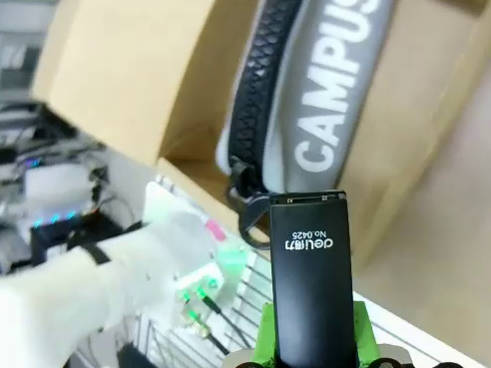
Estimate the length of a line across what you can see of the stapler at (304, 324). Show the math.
Physical span ≈ 2.6 cm
Edges: (274, 326), (353, 321)
Apparent span = √((353 − 274)² + (326 − 321)²) = 79 px
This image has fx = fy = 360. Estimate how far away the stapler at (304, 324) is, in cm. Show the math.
Distance from the camera = focal length × physical span ÷ apparent span = 360 × 2.6 ÷ 79 = 11.8 cm
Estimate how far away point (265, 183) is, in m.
0.250
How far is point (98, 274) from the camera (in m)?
0.412
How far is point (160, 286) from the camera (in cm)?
50.2
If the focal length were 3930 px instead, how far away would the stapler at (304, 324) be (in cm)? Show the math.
Distance from the camera = focal length × physical span ÷ apparent span = 3930 × 2.6 ÷ 79 = 129.3 cm
